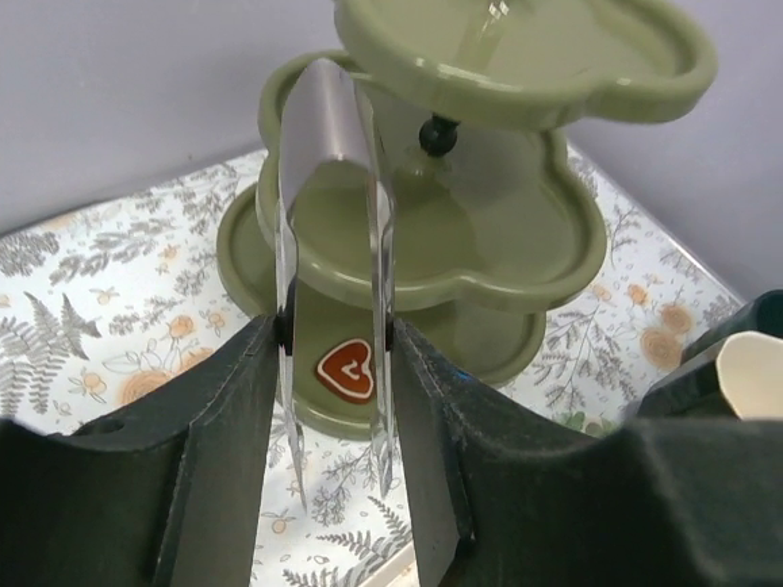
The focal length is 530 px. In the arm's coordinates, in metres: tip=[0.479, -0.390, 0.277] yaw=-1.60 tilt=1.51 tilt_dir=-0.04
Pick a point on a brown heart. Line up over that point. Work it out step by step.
Brown heart: pixel (345, 367)
Spot straight below the gripper: (278, 515)
Error right in the image: about 0.042 m
Error up in the image: about 0.101 m
Image right, in the arm's axes = (cos(yaw), sin(yaw)) = (cos(-1.60), sin(-1.60)) = (-0.029, -1.000)
Image up, in the arm's axes = (-sin(yaw), cos(yaw)) = (1.000, -0.029)
Move = error right * image right + error up * image up = 0.042 * (-0.029, -1.000) + 0.101 * (1.000, -0.029) = (0.100, -0.045) m
New position = tip + move = (0.479, -0.390) + (0.100, -0.045) = (0.579, -0.435) m
Length of the move = sqrt(0.100^2 + (-0.045)^2) = 0.110 m
Lined up before the move (within 0.02 m)? 0.110 >= 0.02, so no
